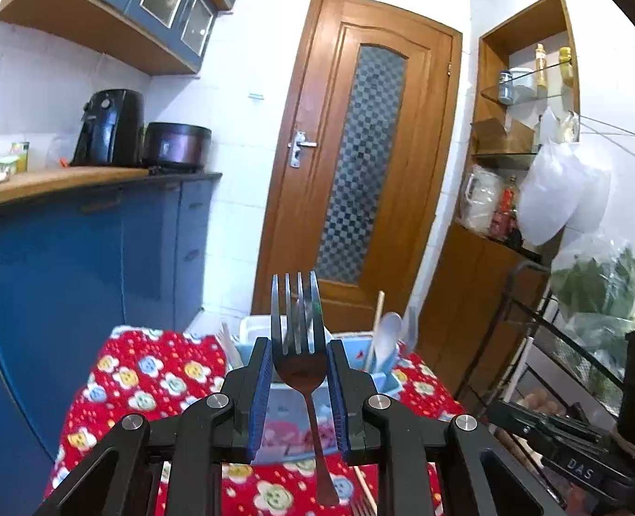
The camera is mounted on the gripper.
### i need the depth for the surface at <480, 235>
Roughly 107.4 cm.

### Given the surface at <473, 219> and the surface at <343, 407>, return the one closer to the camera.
The surface at <343, 407> sits closer.

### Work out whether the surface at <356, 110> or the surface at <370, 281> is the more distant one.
The surface at <370, 281> is deeper.

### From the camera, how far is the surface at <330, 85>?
I'd say 122.8 cm.

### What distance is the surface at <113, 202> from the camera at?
I'd estimate 57.0 cm.

